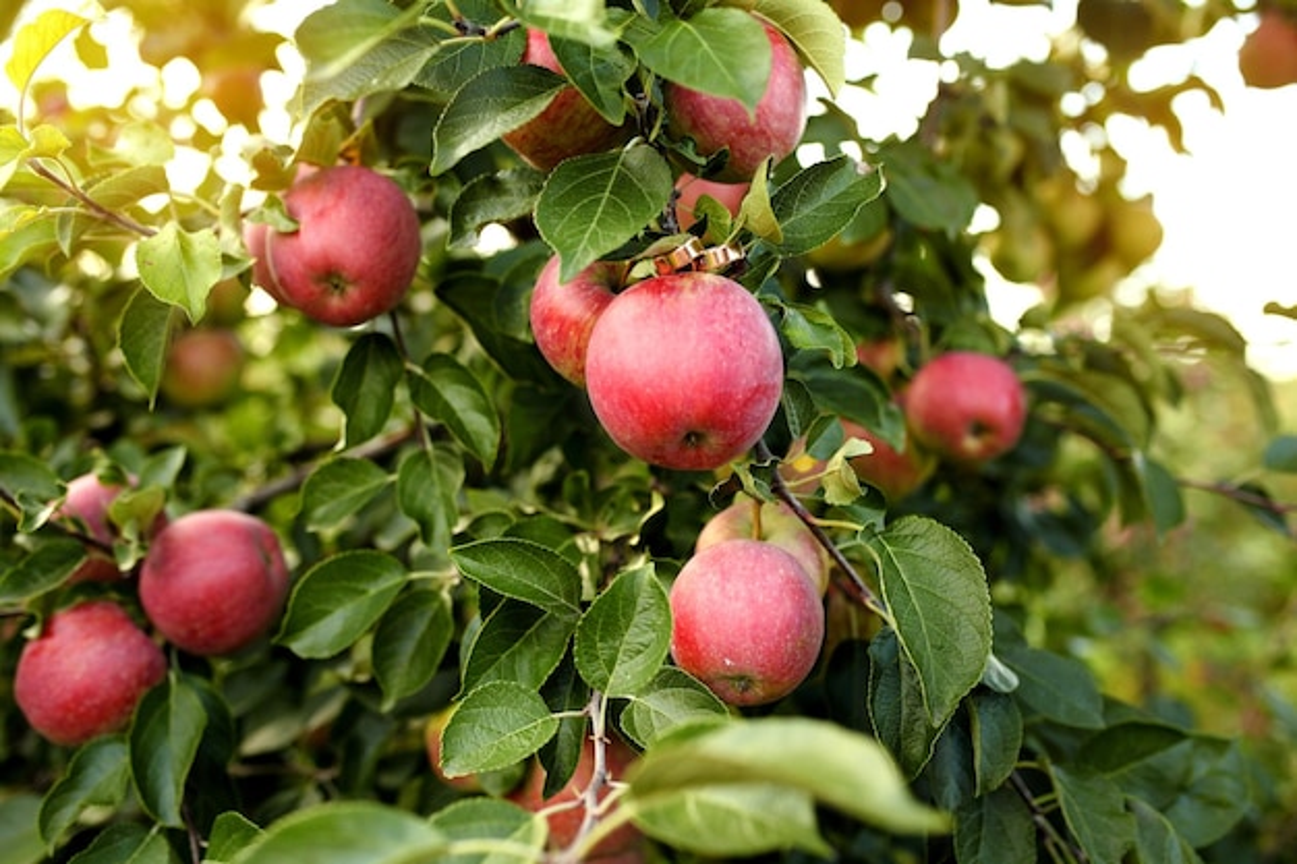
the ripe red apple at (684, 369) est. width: 76 mm
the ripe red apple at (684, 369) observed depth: 649 mm
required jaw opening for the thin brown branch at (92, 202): 5 mm
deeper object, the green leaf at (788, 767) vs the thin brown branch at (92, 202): the thin brown branch
